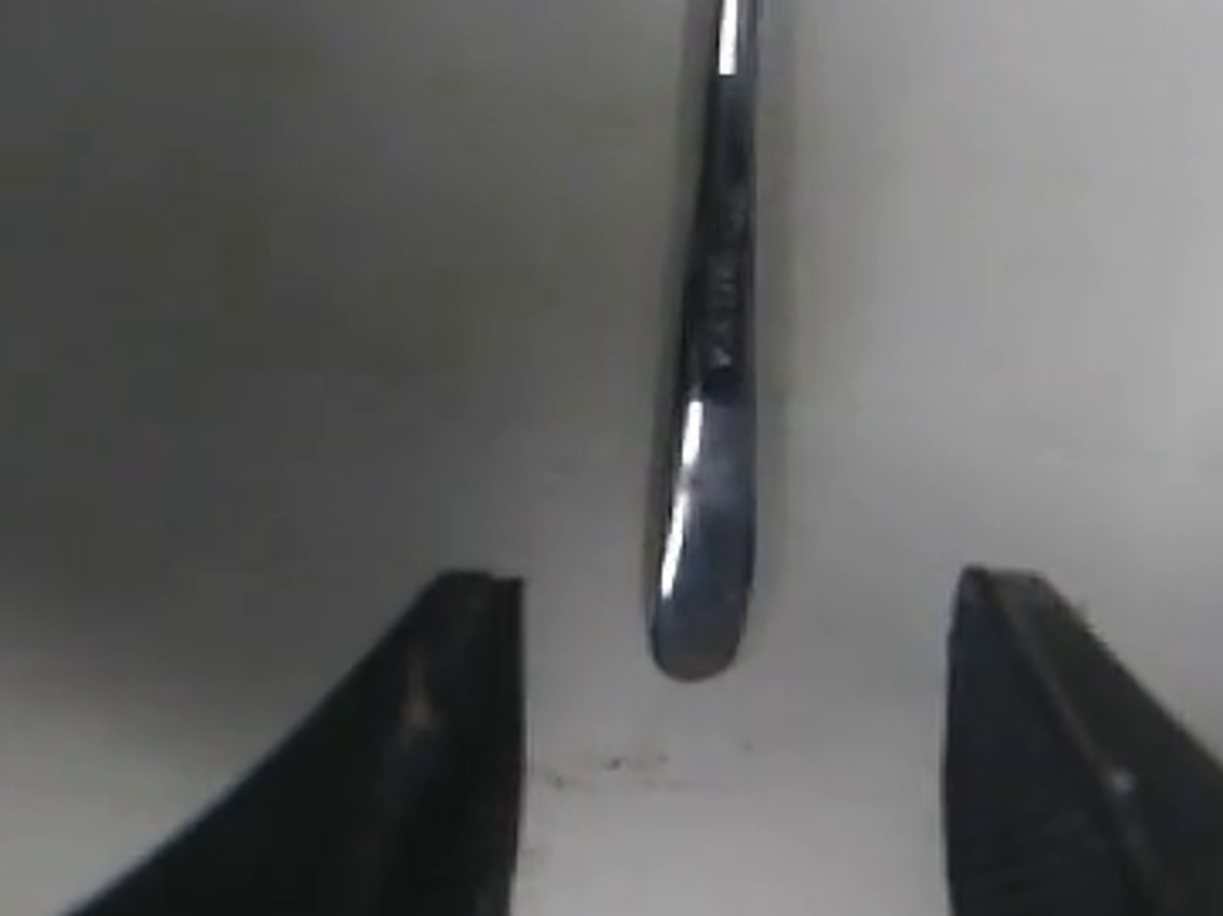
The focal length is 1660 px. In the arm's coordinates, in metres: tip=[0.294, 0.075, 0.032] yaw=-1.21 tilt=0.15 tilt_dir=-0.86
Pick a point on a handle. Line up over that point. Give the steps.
Handle: at (721, 187)
Going straight down, the gripper lands at: (673, 432)
Offset right in the image ≈ 0.004 m
Offset up in the image ≈ 0.024 m
Image right, in the arm's axes = (cos(yaw), sin(yaw)) = (cos(-1.21), sin(-1.21)) = (0.353, -0.936)
Image up, in the arm's axes = (-sin(yaw), cos(yaw)) = (0.936, 0.353)
Move = offset right * image right + offset up * image up = 0.004 * (0.353, -0.936) + 0.024 * (0.936, 0.353) = (0.024, 0.005) m
Goal = tip + move = (0.294, 0.075) + (0.024, 0.005) = (0.318, 0.080) m
Length of the move = sqrt(0.024^2 + 0.005^2) = 0.025 m
Lined up to begin with (within 0.02 m)? 0.025 >= 0.02, so no
